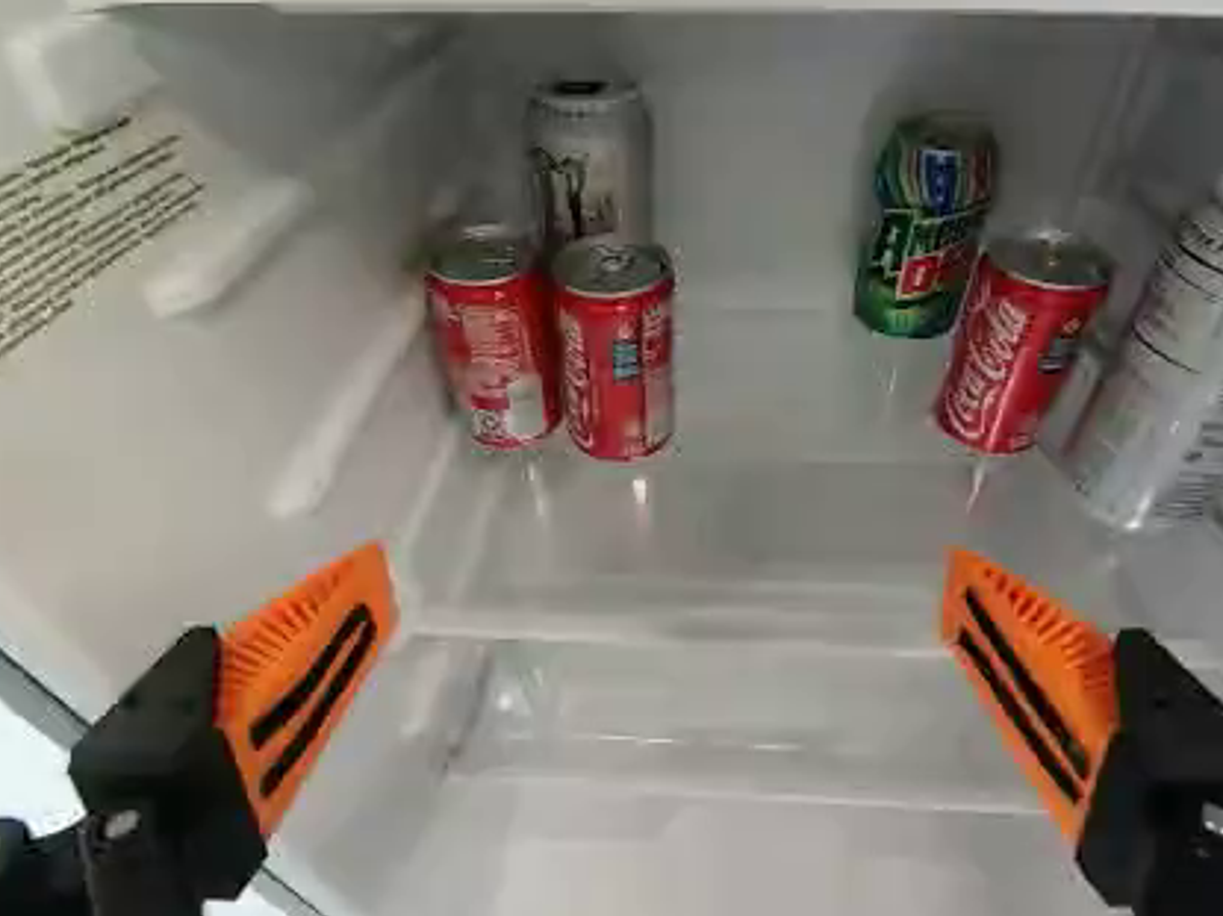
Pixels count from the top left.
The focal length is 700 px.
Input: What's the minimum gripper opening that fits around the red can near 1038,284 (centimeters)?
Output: 5.2 cm
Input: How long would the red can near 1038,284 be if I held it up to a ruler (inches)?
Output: 4.3 in
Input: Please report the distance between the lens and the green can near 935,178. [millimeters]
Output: 372 mm
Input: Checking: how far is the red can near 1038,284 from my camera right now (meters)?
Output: 0.306 m
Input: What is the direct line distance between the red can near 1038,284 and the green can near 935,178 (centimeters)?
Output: 9.8 cm
